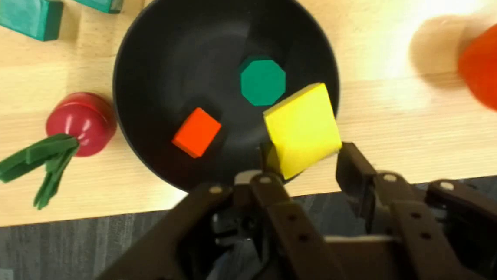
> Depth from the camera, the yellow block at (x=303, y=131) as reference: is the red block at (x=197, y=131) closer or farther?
Farther.
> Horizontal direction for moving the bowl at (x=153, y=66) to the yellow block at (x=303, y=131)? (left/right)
Right.
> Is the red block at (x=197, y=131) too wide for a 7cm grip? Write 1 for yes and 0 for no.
0
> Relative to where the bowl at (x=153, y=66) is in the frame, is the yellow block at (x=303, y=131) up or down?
Down.
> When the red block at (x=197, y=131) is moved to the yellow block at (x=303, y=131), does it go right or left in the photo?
Right.
